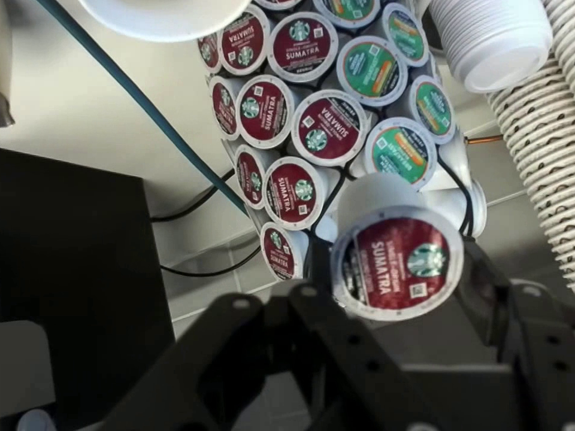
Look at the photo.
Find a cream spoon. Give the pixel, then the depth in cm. not found
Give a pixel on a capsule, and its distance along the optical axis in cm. (397, 264), 14.6 cm
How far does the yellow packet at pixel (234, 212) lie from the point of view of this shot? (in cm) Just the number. yellow packet not visible
